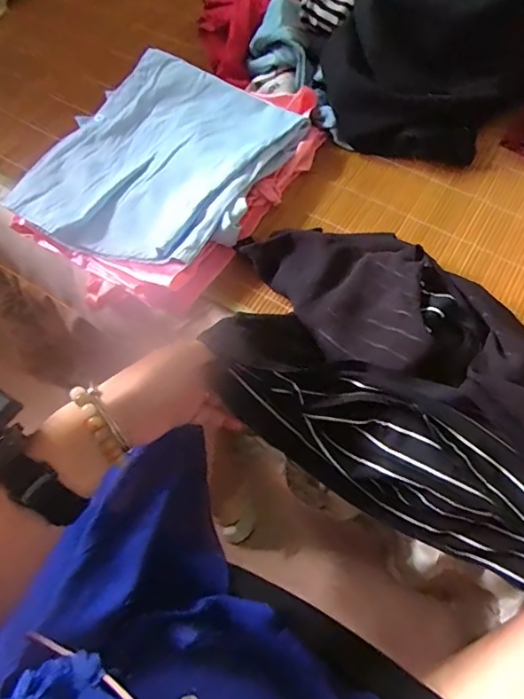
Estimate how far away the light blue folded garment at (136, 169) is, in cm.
57.3
